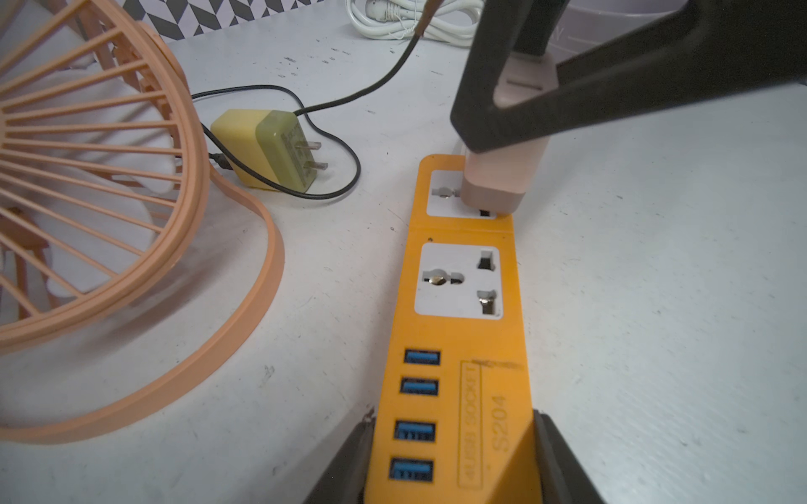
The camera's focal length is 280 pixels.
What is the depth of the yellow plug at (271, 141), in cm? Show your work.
Actual size ≈ 4.4 cm
Edge pixels: (250, 167), (295, 115)
Size in pixels = √((295 − 250)² + (167 − 115)²) = 69 px
Depth = focal length × actual size ÷ size in pixels = 280 × 4.4 ÷ 69 = 17.9 cm
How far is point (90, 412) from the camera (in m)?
0.126
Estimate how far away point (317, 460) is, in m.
0.110
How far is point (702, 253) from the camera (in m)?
0.163
